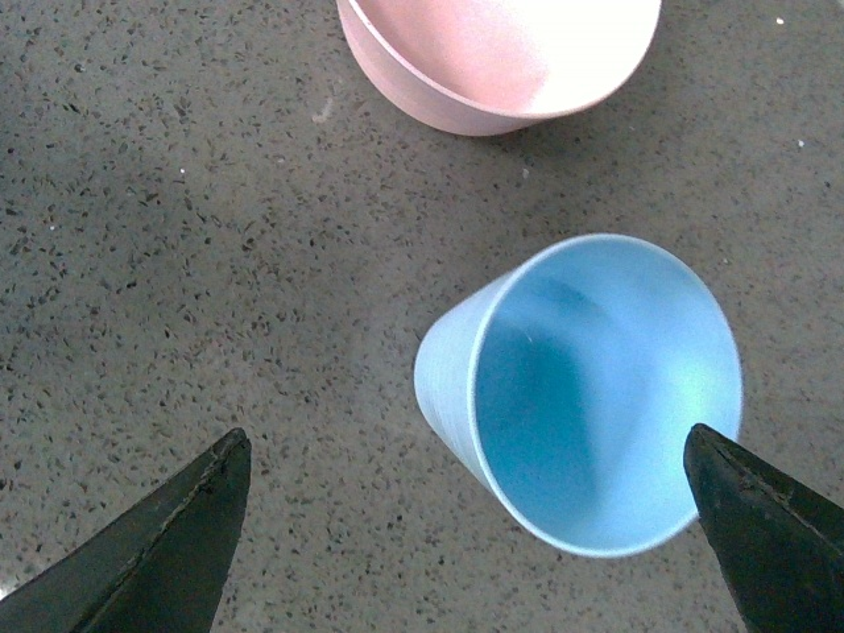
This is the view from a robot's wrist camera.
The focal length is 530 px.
Operator: Would a move to the left bring the gripper in line with the pink bowl at [470, 66]?
Robot: No
Operator: how far in front of the tool tip is the pink bowl at [470, 66], along the approach
I need it in millimeters.
Robot: 152 mm
